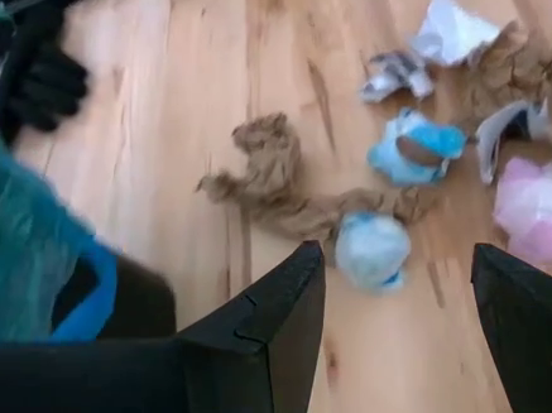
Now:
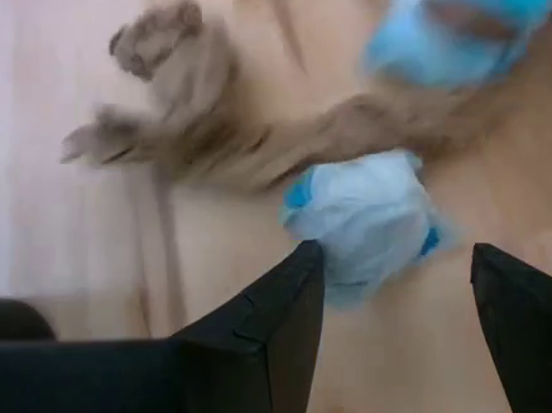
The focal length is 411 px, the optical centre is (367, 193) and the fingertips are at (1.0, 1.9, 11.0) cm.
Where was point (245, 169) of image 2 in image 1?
[292, 222]
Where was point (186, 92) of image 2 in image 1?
[269, 169]
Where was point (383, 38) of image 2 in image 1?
[376, 151]
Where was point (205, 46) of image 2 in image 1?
[287, 146]
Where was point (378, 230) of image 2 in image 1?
[379, 256]
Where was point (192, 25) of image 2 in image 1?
[279, 130]
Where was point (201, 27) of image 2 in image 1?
[284, 132]
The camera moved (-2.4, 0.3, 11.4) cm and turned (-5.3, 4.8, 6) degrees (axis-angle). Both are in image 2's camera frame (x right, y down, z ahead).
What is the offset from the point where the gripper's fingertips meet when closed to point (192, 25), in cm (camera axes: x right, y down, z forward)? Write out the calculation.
Same point in image 1: (279, 130)
Lens distortion: small
Corrected for the turn = (279, 130) rotated by (5.3, -4.8, -6) degrees = (232, 100)
Shift in y = 100 - 25 = 75 px
Pixels from centre = 100 - 193 = -93 px
Depth = (focal length · move down - pixels from centre · move ahead) / shift = (411 · 0.3 - (-93) · 11.4) / 75 = (123.3 - (-1060.2)) / 75 = 1183.5 / 75 = 15.8 cm
Right of the camera = (x - centre x) · depth / focal length = (192 - 367) · 15.8 / 411 = -6.7 cm
Down from the camera = (y - centre y) · depth / focal length = (25 - 193) · 15.8 / 411 = -6.5 cm
From the fingertips = (right, down, depth) - fingertips = (-6.7, -6.5, 15.8) - (1.0, 1.9, 11.0) = (-7.7, -8.4, 4.8) cm
Is that point where the fingertips would close? no
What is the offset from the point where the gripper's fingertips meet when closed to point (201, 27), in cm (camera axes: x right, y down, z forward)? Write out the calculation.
Same point in image 1: (284, 132)
Lens distortion: small
Corrected for the turn = (284, 132) rotated by (5.3, -4.8, -6) degrees = (237, 102)
Shift in y = 102 - 27 = 75 px
Pixels from centre = 102 - 193 = -91 px
Depth = (focal length · move down - pixels from centre · move ahead) / shift = (411 · 0.3 - (-91) · 11.4) / 75 = (123.3 - (-1037.4)) / 75 = 1160.7 / 75 = 15.5 cm
Right of the camera = (x - centre x) · depth / focal length = (201 - 367) · 15.5 / 411 = -6.3 cm
Down from the camera = (y - centre y) · depth / focal length = (27 - 193) · 15.5 / 411 = -6.3 cm
From the fingertips = (right, down, depth) - fingertips = (-6.3, -6.3, 15.5) - (1.0, 1.9, 11.0) = (-7.3, -8.2, 4.5) cm
Is that point where the fingertips would close? no
